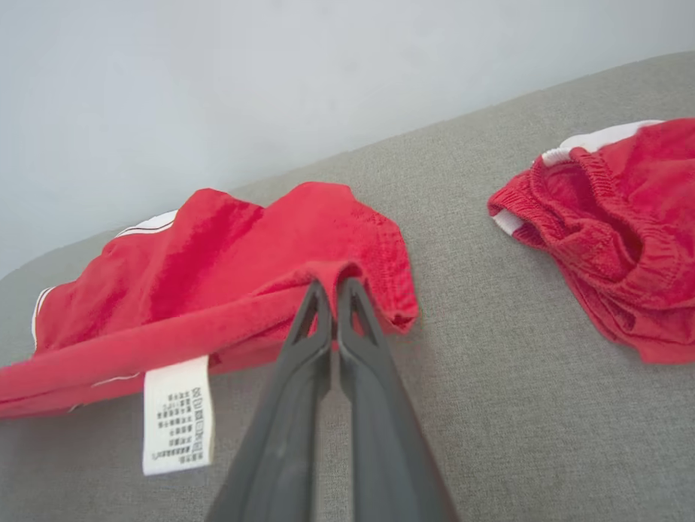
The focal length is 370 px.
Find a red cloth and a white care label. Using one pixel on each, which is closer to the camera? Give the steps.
Red cloth: pixel (677, 223), depth ≈ 17.7 cm
White care label: pixel (179, 415), depth ≈ 11.1 cm
Comparison: 11.1 < 17.7
Closer: white care label
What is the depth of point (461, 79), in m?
0.504
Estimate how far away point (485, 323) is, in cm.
21.8
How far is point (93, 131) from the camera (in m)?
0.578
